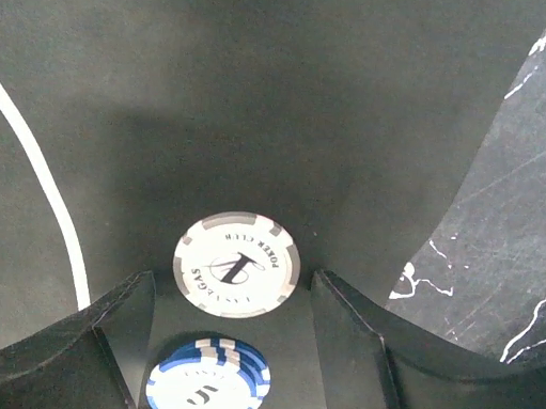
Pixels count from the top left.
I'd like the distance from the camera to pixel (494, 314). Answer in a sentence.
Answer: The depth is 0.166 m.
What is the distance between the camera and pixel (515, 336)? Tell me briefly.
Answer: Estimated at 0.172 m.
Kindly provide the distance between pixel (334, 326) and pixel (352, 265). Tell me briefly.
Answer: Roughly 0.040 m.
